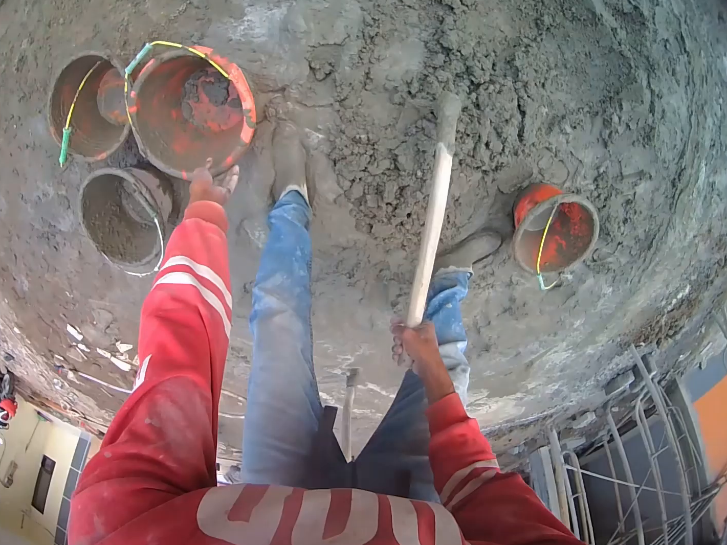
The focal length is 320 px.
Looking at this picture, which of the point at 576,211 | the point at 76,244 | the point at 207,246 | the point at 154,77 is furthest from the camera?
the point at 76,244

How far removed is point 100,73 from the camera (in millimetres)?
504

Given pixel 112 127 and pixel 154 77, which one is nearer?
pixel 154 77

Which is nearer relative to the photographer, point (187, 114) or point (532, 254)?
point (187, 114)

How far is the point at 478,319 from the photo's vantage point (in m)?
1.299

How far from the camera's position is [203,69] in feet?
1.903

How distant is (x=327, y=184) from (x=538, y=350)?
1.453m

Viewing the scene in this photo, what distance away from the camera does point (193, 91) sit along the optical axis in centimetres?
61.5

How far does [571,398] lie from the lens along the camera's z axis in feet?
7.003

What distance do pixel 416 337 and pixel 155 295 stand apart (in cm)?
42.6

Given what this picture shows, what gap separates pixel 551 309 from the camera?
129.5cm

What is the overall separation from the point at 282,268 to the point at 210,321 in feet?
0.967

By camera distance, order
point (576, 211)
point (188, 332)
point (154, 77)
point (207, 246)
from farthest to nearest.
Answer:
1. point (576, 211)
2. point (154, 77)
3. point (207, 246)
4. point (188, 332)

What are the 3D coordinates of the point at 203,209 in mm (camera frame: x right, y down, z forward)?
(-248, -99, 438)

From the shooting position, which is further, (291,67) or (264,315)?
(291,67)

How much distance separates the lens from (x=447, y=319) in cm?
80.2

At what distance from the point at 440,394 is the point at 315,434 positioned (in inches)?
8.49

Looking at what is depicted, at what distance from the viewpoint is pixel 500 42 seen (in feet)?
2.016

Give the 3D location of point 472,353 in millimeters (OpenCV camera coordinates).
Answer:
(557, 412, 1495)

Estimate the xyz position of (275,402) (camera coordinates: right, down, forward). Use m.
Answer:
(-0.132, 0.202, 0.441)

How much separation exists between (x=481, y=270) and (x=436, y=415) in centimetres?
69.2

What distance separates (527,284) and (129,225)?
4.958ft

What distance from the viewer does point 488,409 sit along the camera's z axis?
78.13 inches
